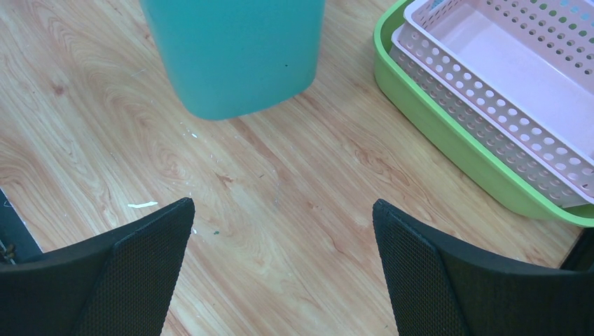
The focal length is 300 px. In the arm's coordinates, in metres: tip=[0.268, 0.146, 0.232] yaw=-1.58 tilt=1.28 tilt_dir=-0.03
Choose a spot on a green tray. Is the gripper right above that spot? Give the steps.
Green tray: at (448, 140)
Where the gripper would land: (270, 258)
Offset right in the picture: about 0.212 m
Offset up in the picture: about 0.137 m
Picture right, in the arm's axes = (cos(yaw), sin(yaw)) = (cos(-1.58), sin(-1.58)) = (-0.009, -1.000)
Picture up, in the arm's axes = (-sin(yaw), cos(yaw)) = (1.000, -0.009)
Move = offset right * picture right + offset up * picture up = 0.212 * (-0.009, -1.000) + 0.137 * (1.000, -0.009) = (0.135, -0.213) m
Target = tip + move = (0.268, 0.146) + (0.135, -0.213) = (0.403, -0.067) m
Distance to move = sqrt(0.135^2 + (-0.213)^2) = 0.252 m
Lined up (within 0.02 m)? 0.252 >= 0.02, so no
